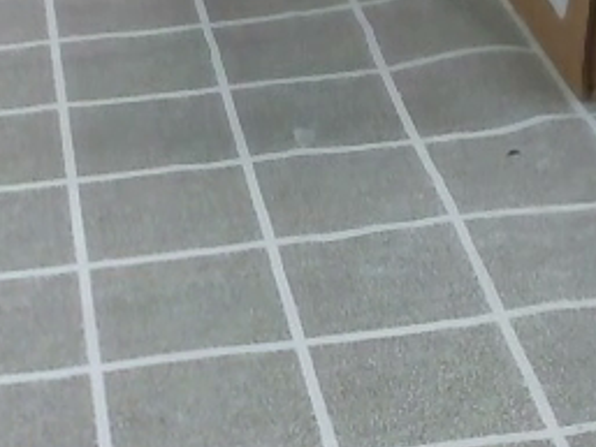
Order the spot at (543,54) and the spot at (165,262) by distance to the camera: which is closest?
The spot at (165,262)

I need to know if the spot at (272,221) is closer than 61 centimetres to the camera.
Yes

I want to know how far the spot at (170,404) is from the camera.
31.4 centimetres

Depth estimate for the spot at (372,121), please.
40.8 centimetres

